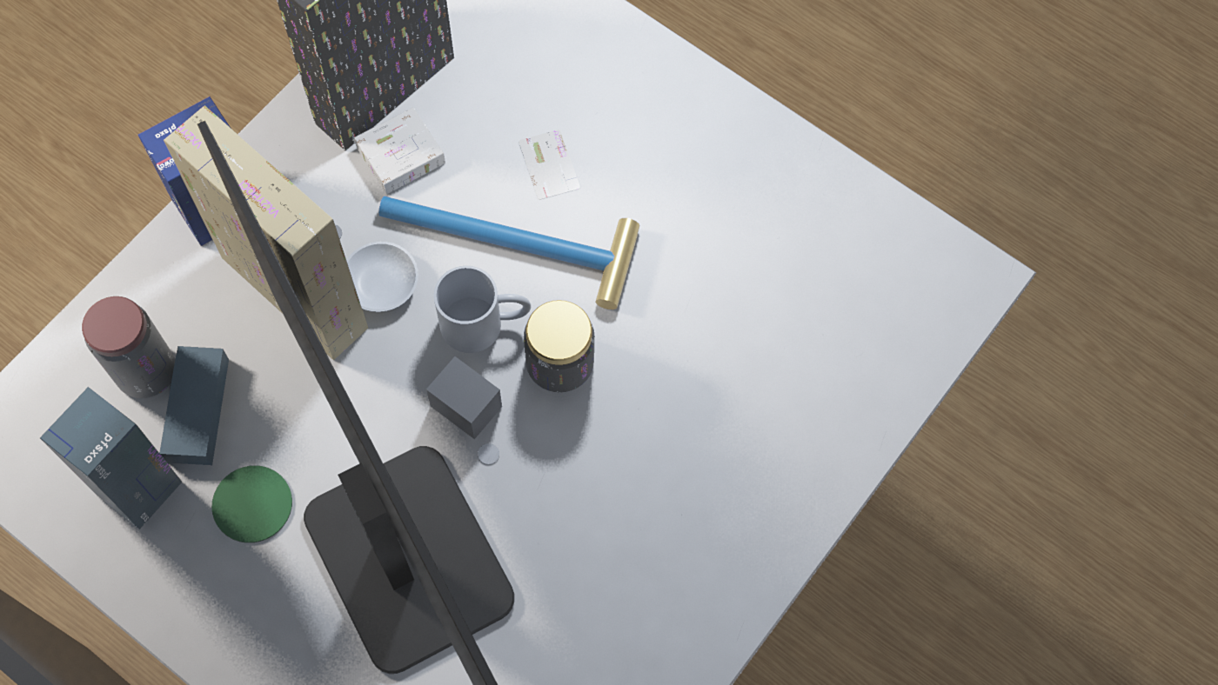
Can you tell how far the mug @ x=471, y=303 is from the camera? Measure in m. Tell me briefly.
The mug @ x=471, y=303 has a depth from the camera of 1.84m.

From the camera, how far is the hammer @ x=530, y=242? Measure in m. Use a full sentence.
In this image, the depth of the hammer @ x=530, y=242 is roughly 1.85m.

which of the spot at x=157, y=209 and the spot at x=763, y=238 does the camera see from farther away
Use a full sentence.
In this photo, of the spot at x=157, y=209 and the spot at x=763, y=238, the more distant one is the spot at x=157, y=209.

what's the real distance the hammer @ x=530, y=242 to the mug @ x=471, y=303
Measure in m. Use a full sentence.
The real-world distance between the hammer @ x=530, y=242 and the mug @ x=471, y=303 is approximately 0.10m.

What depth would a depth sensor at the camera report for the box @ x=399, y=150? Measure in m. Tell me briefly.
The z-distance from the camera to the box @ x=399, y=150 is 1.89m.

